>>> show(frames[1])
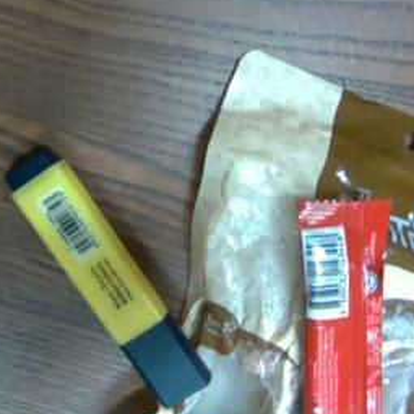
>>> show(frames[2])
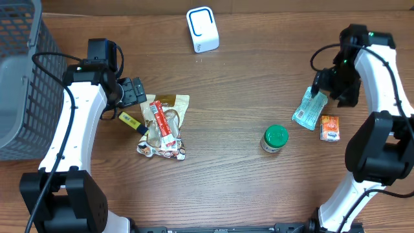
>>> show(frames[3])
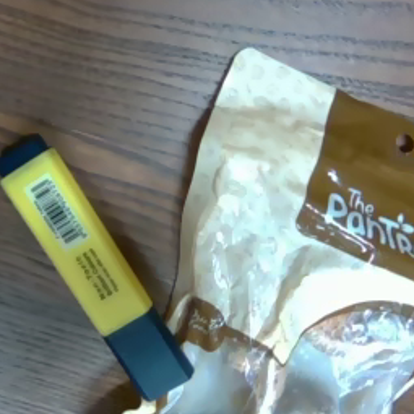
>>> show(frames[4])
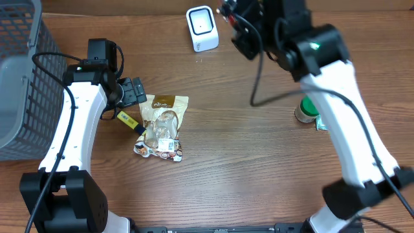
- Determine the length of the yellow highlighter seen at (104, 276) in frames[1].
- 11.7 cm
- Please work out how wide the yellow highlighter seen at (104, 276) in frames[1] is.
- 2.4 cm
